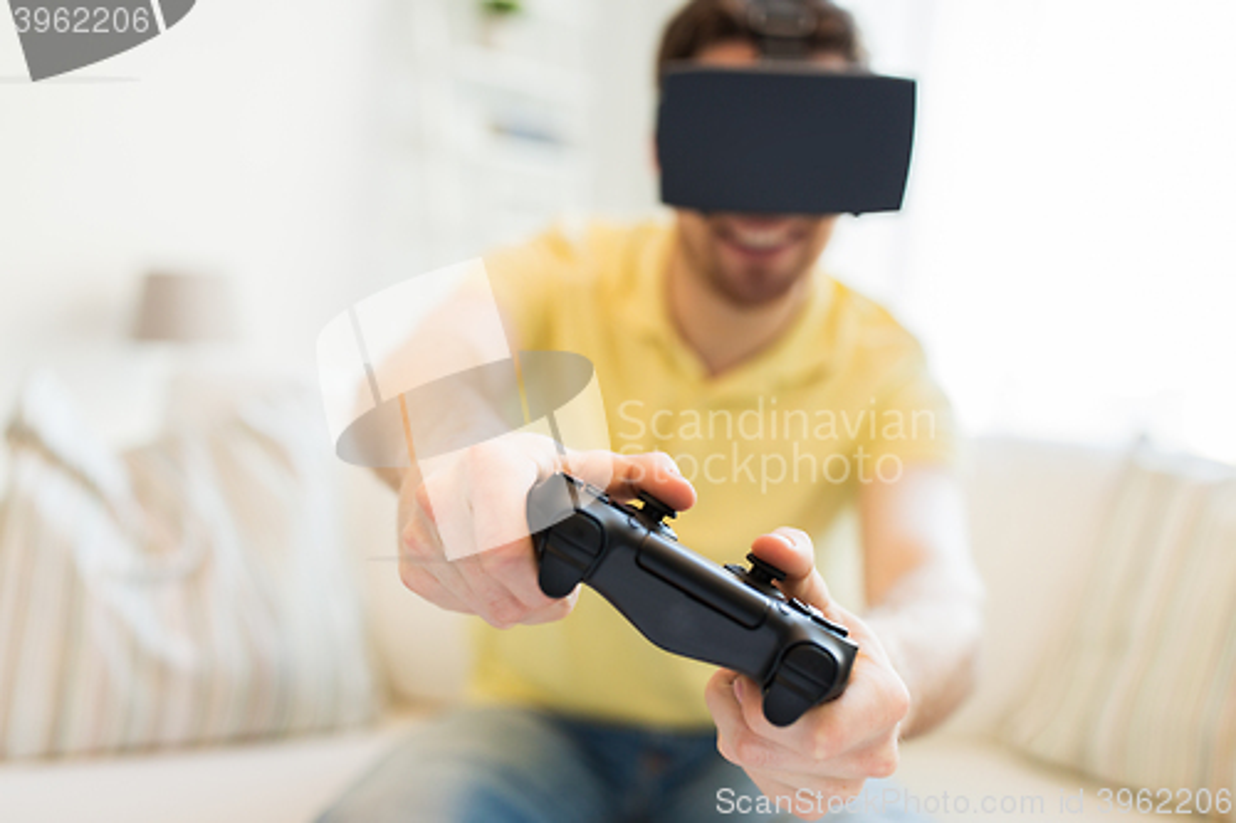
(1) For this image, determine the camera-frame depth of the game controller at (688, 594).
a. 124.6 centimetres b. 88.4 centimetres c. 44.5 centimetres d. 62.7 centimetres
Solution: c. 44.5 centimetres
